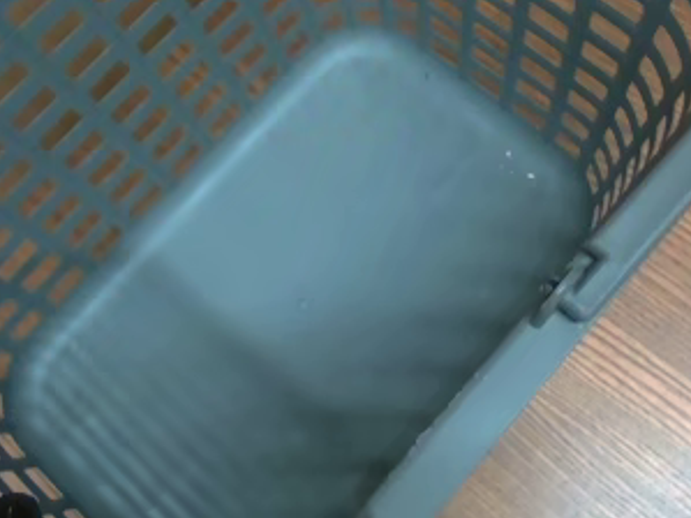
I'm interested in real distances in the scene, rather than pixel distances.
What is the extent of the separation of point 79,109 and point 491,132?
248 millimetres

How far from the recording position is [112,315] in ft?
1.645

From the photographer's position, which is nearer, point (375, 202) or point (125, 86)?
point (125, 86)

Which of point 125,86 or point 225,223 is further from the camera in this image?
point 225,223

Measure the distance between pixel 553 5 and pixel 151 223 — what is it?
29.1 centimetres

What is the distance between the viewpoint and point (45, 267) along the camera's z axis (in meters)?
0.462

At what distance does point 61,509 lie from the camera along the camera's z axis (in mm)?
454

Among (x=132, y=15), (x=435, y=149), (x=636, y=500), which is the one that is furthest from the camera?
(x=435, y=149)

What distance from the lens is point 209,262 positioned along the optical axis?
0.500 metres

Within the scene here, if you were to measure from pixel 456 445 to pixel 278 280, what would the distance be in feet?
1.017

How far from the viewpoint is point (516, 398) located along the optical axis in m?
0.191

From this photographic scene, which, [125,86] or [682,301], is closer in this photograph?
[125,86]

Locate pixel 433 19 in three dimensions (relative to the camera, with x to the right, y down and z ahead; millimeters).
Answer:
(55, -148, 465)

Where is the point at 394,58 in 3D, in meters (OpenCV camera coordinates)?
(0.034, -0.137, 0.516)

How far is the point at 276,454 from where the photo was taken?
459 millimetres

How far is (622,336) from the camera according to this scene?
0.469 metres

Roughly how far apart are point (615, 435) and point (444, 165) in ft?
0.671

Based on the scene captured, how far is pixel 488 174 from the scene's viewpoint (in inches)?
19.01

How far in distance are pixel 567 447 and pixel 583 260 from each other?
292 mm

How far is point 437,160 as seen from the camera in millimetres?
492

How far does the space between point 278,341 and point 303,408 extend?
0.045 m

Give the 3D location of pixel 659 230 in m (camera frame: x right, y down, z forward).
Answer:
(0.086, -0.008, 0.198)

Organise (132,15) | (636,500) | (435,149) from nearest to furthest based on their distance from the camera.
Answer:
(132,15) < (636,500) < (435,149)
